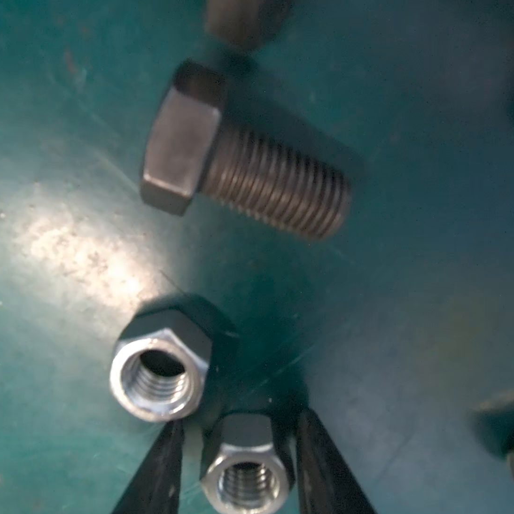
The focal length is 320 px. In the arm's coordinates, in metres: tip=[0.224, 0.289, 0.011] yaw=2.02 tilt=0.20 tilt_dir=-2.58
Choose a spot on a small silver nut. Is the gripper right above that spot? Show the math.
Small silver nut: at (246, 477)
Where the gripper would land: (242, 452)
Error right in the picture: about 0.001 m
Error up in the picture: about -0.004 m
Picture right, in the arm's axes = (cos(yaw), sin(yaw)) = (cos(2.02), sin(2.02)) = (-0.434, 0.901)
Picture up, in the arm's axes = (-sin(yaw), cos(yaw)) = (-0.901, -0.434)
Move = error right * picture right + error up * picture up = 0.001 * (-0.434, 0.901) + (-0.004) * (-0.901, -0.434) = (0.003, 0.003) m
Target = tip + move = (0.224, 0.289) + (0.003, 0.003) = (0.227, 0.292) m
Distance to move = sqrt(0.003^2 + 0.003^2) = 0.004 m
Lined up (within 0.02 m)? 0.004 < 0.02, so yes
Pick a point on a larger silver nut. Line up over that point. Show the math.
Larger silver nut: at (156, 375)
Where the gripper would land: (242, 452)
Error right in the picture: about -0.025 m
Error up in the picture: about 0.024 m
Picture right, in the arm's axes = (cos(yaw), sin(yaw)) = (cos(2.02), sin(2.02)) = (-0.434, 0.901)
Picture up, in the arm's axes = (-sin(yaw), cos(yaw)) = (-0.901, -0.434)
Move = error right * picture right + error up * picture up = -0.025 * (-0.434, 0.901) + 0.024 * (-0.901, -0.434) = (-0.011, -0.033) m
Target = tip + move = (0.224, 0.289) + (-0.011, -0.033) = (0.213, 0.256) m
Distance to move = sqrt((-0.011)^2 + (-0.033)^2) = 0.035 m
Lined up to begin with (within 0.02 m)? 0.035 >= 0.02, so no
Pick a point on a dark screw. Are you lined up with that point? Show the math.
Dark screw: at (236, 162)
Where the gripper would land: (242, 452)
Error right in the picture: about -0.003 m
Error up in the picture: about 0.076 m
Picture right, in the arm's axes = (cos(yaw), sin(yaw)) = (cos(2.02), sin(2.02)) = (-0.434, 0.901)
Picture up, in the arm's axes = (-sin(yaw), cos(yaw)) = (-0.901, -0.434)
Move = error right * picture right + error up * picture up = -0.003 * (-0.434, 0.901) + 0.076 * (-0.901, -0.434) = (-0.067, -0.036) m
Target = tip + move = (0.224, 0.289) + (-0.067, -0.036) = (0.157, 0.253) m
Distance to move = sqrt((-0.067)^2 + (-0.036)^2) = 0.076 m
Lined up (within 0.02 m)? 0.076 >= 0.02, so no
